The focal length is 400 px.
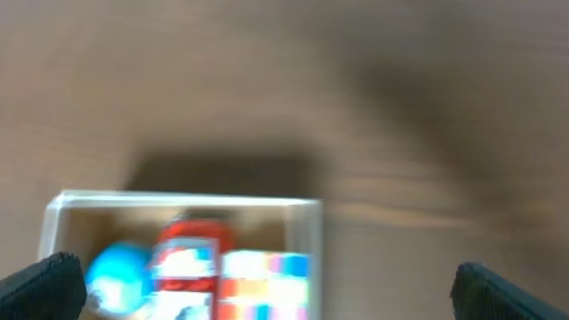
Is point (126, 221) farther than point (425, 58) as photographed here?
No

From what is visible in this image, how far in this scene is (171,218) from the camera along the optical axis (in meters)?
0.375

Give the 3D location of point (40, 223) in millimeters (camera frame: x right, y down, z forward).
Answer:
(-240, 63, 375)

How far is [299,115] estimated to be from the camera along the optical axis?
15.50 inches

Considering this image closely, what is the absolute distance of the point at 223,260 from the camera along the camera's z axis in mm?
314

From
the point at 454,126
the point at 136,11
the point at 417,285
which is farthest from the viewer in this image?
the point at 136,11

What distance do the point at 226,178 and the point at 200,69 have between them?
0.390 feet

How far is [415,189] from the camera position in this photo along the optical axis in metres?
0.378

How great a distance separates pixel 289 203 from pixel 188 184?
99 millimetres

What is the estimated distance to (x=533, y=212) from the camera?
37.3 centimetres

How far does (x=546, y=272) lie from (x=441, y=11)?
269mm

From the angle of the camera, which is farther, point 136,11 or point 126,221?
point 136,11

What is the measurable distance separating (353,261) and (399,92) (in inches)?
6.72

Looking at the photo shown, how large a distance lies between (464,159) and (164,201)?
28.8 centimetres

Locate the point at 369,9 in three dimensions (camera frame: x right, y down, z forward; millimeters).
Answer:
(90, -160, 415)

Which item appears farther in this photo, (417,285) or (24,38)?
(24,38)

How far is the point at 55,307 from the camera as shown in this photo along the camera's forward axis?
85 mm

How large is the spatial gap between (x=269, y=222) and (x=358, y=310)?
11.1cm

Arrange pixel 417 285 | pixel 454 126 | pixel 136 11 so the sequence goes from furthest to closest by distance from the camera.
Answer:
pixel 136 11, pixel 454 126, pixel 417 285

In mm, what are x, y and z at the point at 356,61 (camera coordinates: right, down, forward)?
(73, -102, 404)

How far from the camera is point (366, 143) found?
0.387 meters

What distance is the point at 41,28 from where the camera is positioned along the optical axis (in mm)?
417

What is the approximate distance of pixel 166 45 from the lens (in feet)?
1.346
